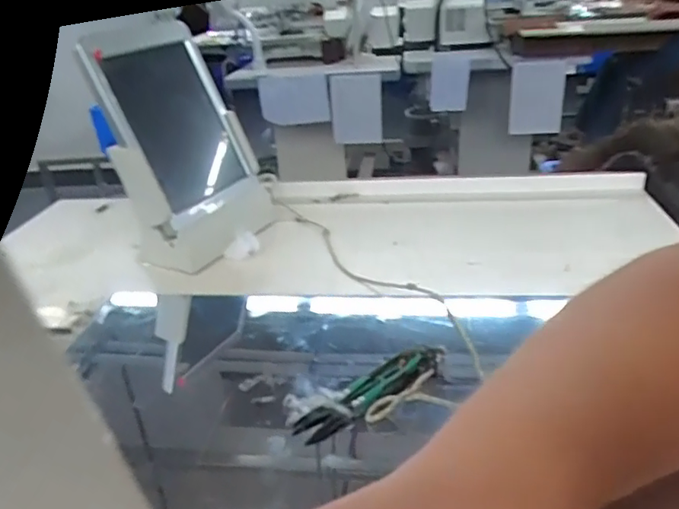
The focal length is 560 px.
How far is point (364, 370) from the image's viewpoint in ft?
1.401

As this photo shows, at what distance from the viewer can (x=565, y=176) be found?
71.5cm

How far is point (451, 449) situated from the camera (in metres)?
0.218

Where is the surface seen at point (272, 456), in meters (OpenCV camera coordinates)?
(-0.042, 0.126, 0.352)

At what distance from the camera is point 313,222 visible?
0.697 metres

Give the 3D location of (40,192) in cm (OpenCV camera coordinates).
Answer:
(-136.3, -28.5, 257.3)

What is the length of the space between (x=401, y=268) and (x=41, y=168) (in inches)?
94.59

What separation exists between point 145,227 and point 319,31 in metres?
2.423

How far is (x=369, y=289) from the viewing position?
1.836 ft

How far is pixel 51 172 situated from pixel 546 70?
214.2 centimetres

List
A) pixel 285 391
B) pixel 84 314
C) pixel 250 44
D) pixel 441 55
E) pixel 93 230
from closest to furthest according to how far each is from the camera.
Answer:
pixel 285 391, pixel 84 314, pixel 93 230, pixel 441 55, pixel 250 44

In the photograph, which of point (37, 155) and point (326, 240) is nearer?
point (326, 240)

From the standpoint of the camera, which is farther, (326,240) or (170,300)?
(326,240)

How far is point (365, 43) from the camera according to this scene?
269.0 cm

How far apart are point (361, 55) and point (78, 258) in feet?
7.654

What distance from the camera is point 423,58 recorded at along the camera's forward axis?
7.556 feet

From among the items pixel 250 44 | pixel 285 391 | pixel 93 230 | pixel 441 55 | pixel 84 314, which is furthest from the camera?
pixel 250 44

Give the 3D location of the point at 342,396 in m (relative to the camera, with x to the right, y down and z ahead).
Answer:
(0.002, 0.097, 0.386)

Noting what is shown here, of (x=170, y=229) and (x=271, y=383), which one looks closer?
(x=271, y=383)

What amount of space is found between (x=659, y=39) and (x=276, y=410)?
1.973 metres

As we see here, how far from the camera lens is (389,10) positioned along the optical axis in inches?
101.23

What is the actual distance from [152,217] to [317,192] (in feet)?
0.830

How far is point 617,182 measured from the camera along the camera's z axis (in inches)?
27.96
